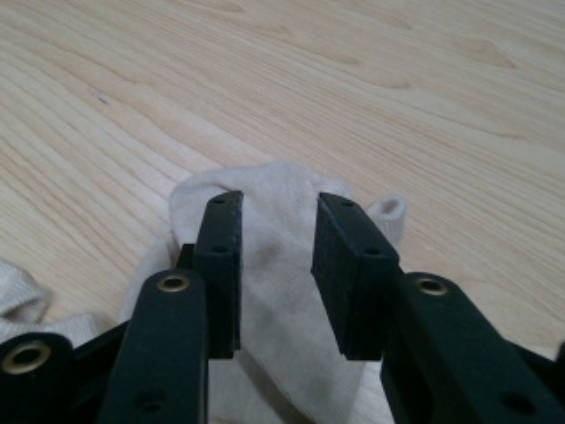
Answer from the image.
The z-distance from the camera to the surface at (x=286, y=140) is 7.4 inches.
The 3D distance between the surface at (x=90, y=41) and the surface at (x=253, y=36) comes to 3.8 inches.
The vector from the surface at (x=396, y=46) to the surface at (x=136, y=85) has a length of 6.3 inches.
